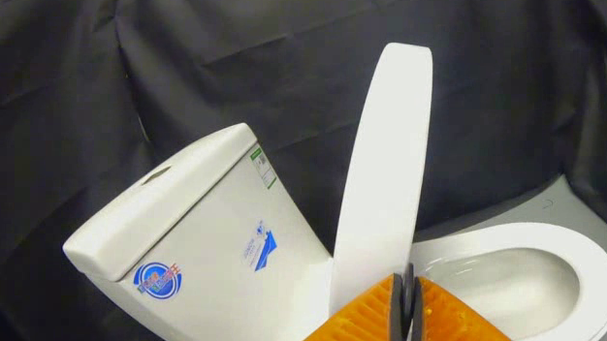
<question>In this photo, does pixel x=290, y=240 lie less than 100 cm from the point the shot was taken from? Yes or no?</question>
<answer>yes</answer>
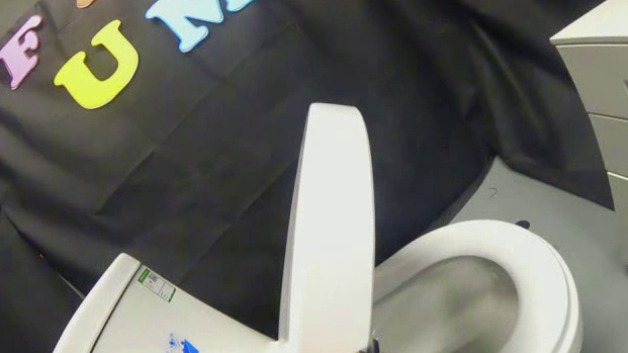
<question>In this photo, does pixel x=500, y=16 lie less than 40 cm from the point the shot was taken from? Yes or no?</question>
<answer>no</answer>
